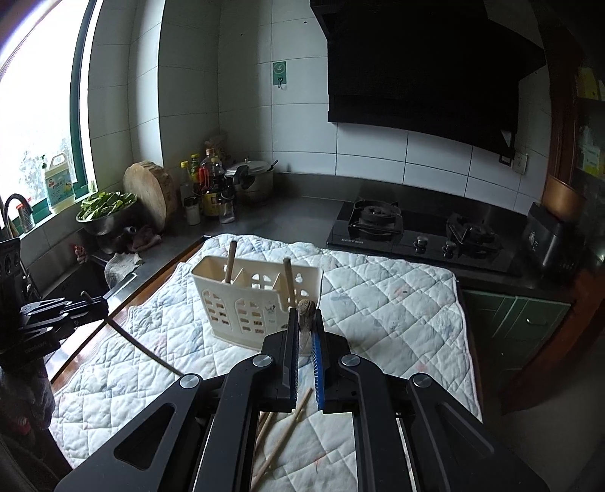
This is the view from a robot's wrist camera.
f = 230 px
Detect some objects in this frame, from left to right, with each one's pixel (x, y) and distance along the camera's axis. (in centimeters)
round wooden cutting board: [155, 188], 68.9 cm
white plastic basket: [254, 306], 31.9 cm
metal cooking pot: [254, 181], 98.3 cm
black gas stove: [366, 226], 81.7 cm
white quilted mat: [404, 317], 43.2 cm

